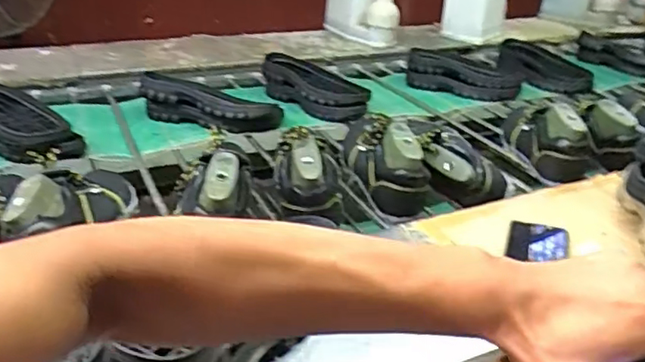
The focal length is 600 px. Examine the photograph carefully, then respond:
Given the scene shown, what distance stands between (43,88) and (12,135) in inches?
14.92

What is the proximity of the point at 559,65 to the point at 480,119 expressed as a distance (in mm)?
445

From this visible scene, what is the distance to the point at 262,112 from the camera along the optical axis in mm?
1151

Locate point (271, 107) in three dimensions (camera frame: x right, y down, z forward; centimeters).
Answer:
(-10.2, -14.8, 120.8)

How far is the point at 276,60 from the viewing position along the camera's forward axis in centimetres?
140.7

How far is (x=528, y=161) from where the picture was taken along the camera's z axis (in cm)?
106.8

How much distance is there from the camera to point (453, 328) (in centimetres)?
35.9

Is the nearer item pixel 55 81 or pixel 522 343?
pixel 522 343

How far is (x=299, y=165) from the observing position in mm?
807

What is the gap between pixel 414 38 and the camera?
2.037 metres

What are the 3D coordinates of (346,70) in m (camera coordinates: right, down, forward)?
(0.068, -0.312, 1.672)

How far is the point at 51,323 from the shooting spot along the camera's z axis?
29.2 cm

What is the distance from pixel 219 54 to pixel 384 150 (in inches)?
32.82

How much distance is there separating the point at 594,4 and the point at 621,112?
135.3cm

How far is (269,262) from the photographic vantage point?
344mm

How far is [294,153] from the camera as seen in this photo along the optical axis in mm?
841

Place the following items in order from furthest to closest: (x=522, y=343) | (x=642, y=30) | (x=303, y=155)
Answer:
(x=642, y=30), (x=303, y=155), (x=522, y=343)

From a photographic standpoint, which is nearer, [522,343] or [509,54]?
[522,343]

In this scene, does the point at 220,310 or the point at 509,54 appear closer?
the point at 220,310

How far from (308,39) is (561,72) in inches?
30.34

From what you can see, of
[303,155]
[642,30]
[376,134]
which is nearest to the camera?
[303,155]

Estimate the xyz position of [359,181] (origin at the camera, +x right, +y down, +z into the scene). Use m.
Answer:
(0.063, 0.000, 0.998)

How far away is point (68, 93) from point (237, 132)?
1.499 feet
